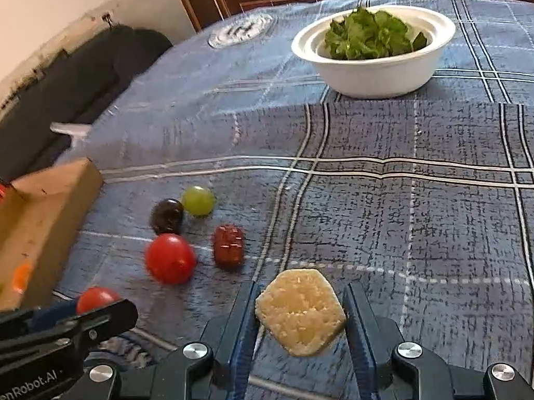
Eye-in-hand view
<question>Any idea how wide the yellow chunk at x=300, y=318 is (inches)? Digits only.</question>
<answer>1.0</answer>
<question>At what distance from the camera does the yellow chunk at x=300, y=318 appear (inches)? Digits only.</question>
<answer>4.1</answer>
